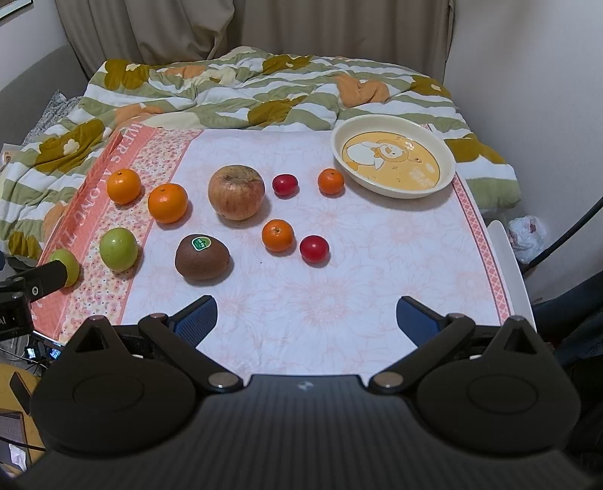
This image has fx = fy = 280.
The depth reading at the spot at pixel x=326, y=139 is 469 millimeters.
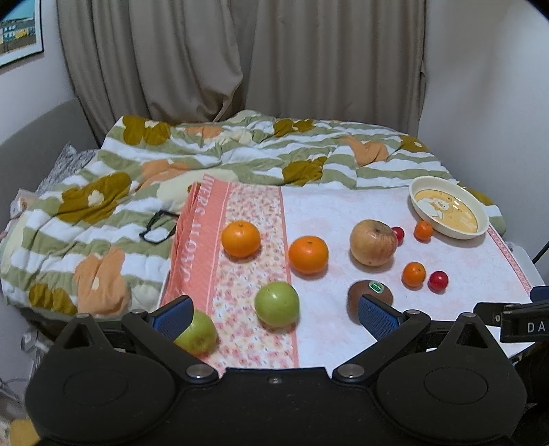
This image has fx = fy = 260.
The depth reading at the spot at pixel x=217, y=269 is 377 millimeters.
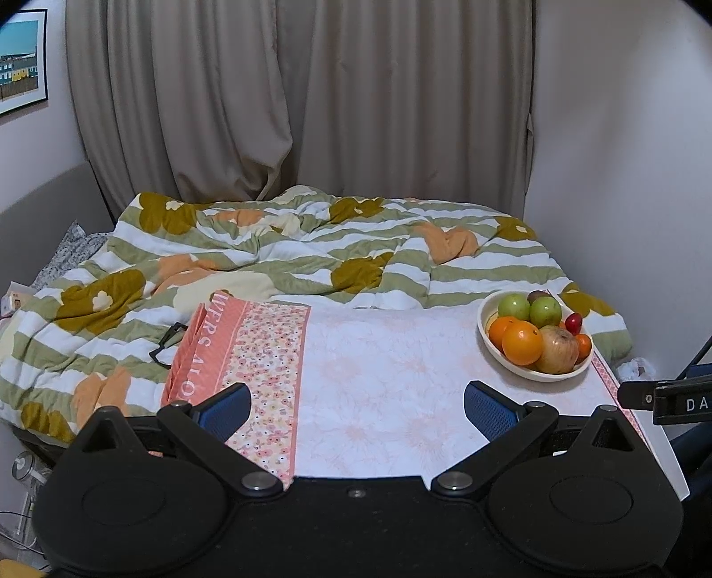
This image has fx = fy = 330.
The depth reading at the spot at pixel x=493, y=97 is 1191 millimeters.
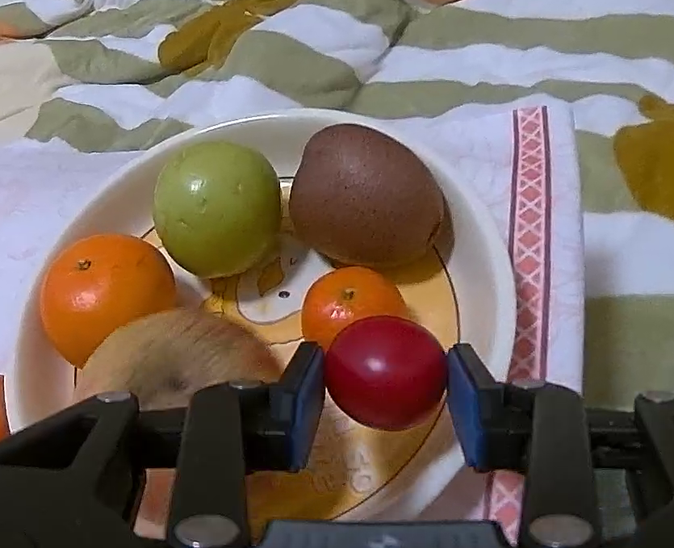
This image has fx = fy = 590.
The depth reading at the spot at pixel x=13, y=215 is 320 millimeters.
